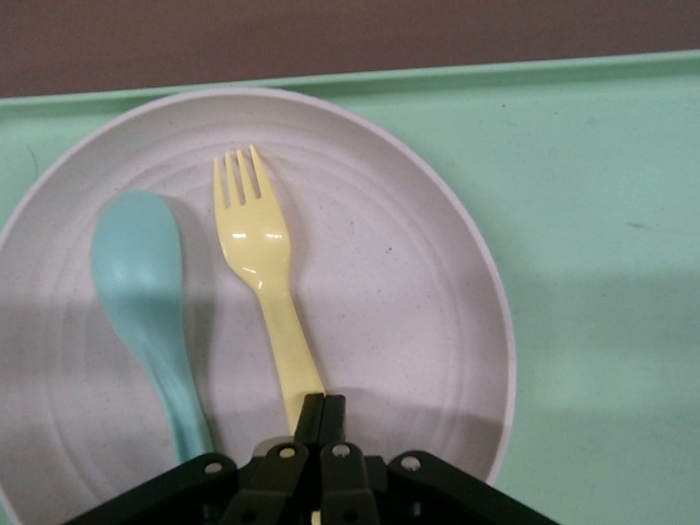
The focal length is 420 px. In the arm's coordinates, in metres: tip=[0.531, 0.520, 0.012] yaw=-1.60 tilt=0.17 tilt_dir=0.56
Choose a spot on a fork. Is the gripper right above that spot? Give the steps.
Fork: pixel (257, 235)
Going straight down, the gripper lands at: (327, 413)
Offset right in the image ~ -0.025 m
Offset up in the image ~ 0.070 m
Image right, in the arm's axes = (cos(yaw), sin(yaw)) = (cos(-1.60), sin(-1.60)) = (-0.029, -1.000)
Image up, in the arm's axes = (-sin(yaw), cos(yaw)) = (1.000, -0.029)
Move = offset right * image right + offset up * image up = -0.025 * (-0.029, -1.000) + 0.070 * (1.000, -0.029) = (0.071, 0.023) m
New position = tip + move = (0.531, 0.520) + (0.071, 0.023) = (0.602, 0.543) m
Length of the move = sqrt(0.071**2 + 0.023**2) = 0.075 m
Lined up (within 0.02 m)? 0.075 >= 0.02, so no
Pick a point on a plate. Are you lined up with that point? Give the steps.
Plate: pixel (405, 284)
Going straight down, the gripper lands at: (327, 413)
Offset right in the image ~ 0.032 m
Offset up in the image ~ 0.051 m
Image right, in the arm's axes = (cos(yaw), sin(yaw)) = (cos(-1.60), sin(-1.60)) = (-0.029, -1.000)
Image up, in the arm's axes = (-sin(yaw), cos(yaw)) = (1.000, -0.029)
Move = offset right * image right + offset up * image up = 0.032 * (-0.029, -1.000) + 0.051 * (1.000, -0.029) = (0.050, -0.033) m
New position = tip + move = (0.531, 0.520) + (0.050, -0.033) = (0.581, 0.487) m
Length of the move = sqrt(0.050**2 + (-0.033)**2) = 0.060 m
Lined up (within 0.02 m)? 0.060 >= 0.02, so no
